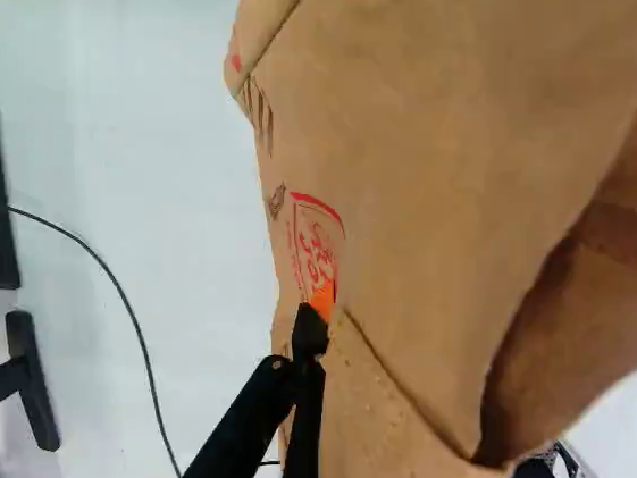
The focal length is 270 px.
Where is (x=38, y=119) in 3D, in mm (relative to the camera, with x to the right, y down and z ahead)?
(-826, -351, 846)

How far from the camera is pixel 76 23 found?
779mm

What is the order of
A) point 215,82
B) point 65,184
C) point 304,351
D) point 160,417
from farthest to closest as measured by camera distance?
1. point 160,417
2. point 65,184
3. point 215,82
4. point 304,351

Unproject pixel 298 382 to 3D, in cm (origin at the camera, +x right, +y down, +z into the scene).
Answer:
(-0.9, 6.4, 12.0)

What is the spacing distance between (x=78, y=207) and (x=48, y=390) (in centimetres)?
74.5

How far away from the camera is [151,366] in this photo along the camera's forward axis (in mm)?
962

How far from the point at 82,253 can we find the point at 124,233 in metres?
0.17

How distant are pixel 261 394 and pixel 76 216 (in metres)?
1.07

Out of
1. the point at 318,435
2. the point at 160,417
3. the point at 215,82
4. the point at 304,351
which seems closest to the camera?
the point at 318,435

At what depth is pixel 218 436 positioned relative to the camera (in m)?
0.10

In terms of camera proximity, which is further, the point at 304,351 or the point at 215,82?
the point at 215,82

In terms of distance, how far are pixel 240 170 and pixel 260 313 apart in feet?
1.45

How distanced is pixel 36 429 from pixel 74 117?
45.44 inches

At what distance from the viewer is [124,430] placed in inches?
40.73

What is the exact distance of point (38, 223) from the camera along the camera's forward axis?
0.91 metres

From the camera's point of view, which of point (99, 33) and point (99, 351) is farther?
point (99, 351)

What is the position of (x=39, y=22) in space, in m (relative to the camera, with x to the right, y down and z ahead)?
(-0.783, -0.609, 0.793)

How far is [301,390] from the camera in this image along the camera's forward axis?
113mm

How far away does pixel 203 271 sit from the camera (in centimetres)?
86.9

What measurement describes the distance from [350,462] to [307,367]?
0.05 m

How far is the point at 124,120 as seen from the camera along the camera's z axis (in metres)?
0.81

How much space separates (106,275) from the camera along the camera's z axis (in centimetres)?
91.1
